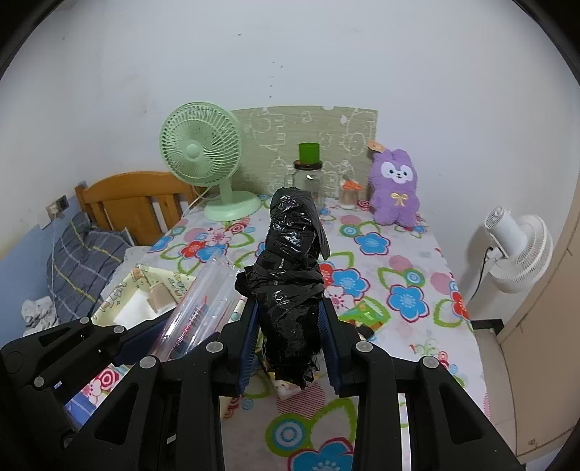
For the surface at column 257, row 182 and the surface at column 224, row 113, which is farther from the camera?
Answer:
surface at column 257, row 182
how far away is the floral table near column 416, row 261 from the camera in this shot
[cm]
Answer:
41.7
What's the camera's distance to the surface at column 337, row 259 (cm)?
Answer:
43.5
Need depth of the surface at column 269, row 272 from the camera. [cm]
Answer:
11.3
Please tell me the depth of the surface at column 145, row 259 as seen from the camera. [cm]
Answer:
46.2
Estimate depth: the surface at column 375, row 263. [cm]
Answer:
42.1
